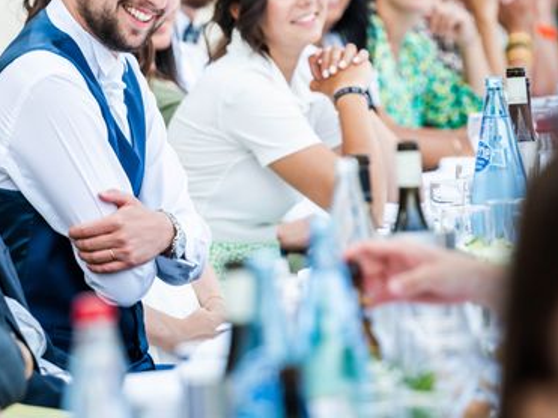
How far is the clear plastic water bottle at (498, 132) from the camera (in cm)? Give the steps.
Edges: (499, 77), (487, 204)
True size ≈ 30.8 cm
Apparent size = √((499 - 487)² + (204 - 77)²) = 128 px
Focal length ≈ 1620 px
Distance from the camera = focal length · true size / apparent size = 1620 · 30.8 / 128 = 389.8 cm
